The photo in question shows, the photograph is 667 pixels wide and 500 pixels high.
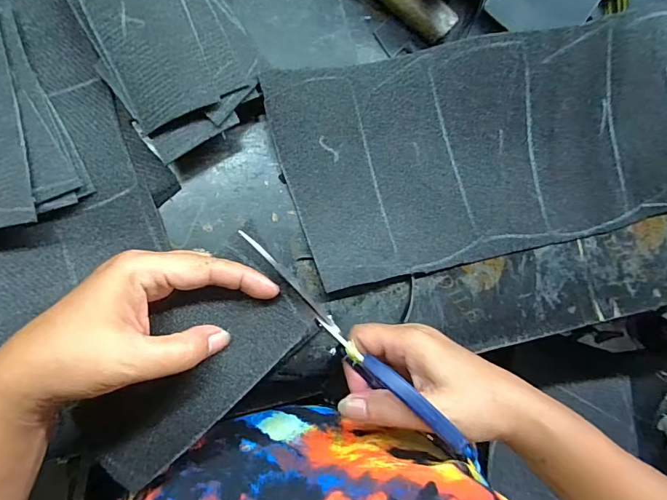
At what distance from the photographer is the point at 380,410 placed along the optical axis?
0.874 ft

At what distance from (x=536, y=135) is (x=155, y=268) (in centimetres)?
34.1

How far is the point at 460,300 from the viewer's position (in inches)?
14.95

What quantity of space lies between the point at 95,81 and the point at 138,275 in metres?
0.225

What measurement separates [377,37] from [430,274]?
0.225 metres

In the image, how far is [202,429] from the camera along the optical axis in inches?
10.09

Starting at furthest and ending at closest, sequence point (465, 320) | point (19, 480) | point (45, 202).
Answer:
point (465, 320) > point (45, 202) > point (19, 480)

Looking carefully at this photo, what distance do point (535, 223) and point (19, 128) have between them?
1.450 ft

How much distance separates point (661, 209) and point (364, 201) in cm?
28.4

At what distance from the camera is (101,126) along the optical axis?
1.103ft

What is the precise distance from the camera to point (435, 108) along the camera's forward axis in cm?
37.1

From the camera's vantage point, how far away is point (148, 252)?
22.8 centimetres

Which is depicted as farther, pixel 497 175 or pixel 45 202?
pixel 497 175

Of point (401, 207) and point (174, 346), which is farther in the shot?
point (401, 207)

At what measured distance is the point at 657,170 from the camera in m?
0.410

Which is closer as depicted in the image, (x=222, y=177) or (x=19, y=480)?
(x=19, y=480)

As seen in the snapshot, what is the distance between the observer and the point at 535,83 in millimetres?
370

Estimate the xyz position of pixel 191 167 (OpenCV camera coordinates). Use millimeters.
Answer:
(-124, -72, 353)

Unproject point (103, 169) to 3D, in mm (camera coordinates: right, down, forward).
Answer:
(-192, -68, 333)

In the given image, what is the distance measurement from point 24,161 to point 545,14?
440 mm

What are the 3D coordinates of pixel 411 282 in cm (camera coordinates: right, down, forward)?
(6.6, 2.7, 37.0)

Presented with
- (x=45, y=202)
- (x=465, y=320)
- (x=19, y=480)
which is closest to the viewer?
(x=19, y=480)

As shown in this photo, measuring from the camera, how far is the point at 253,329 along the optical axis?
0.262 metres
